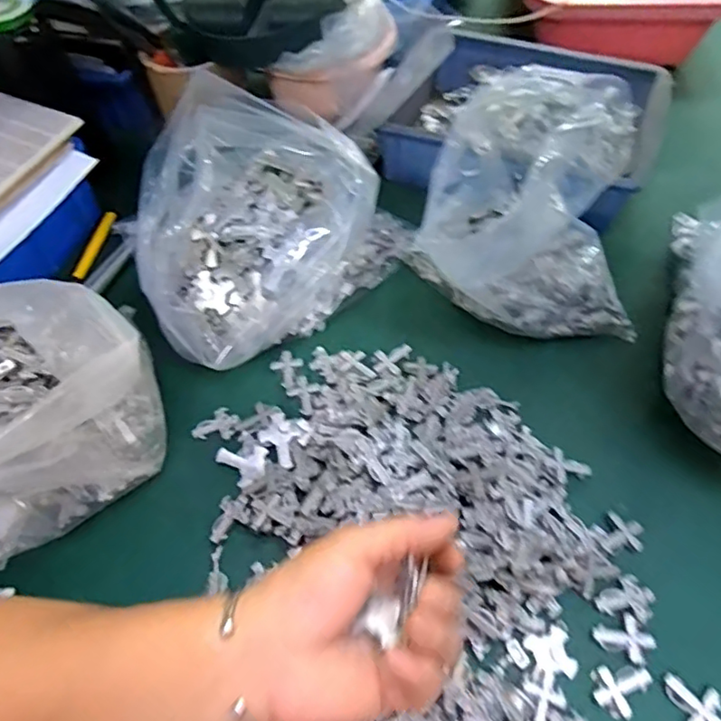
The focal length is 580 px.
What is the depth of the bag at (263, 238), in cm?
46.2
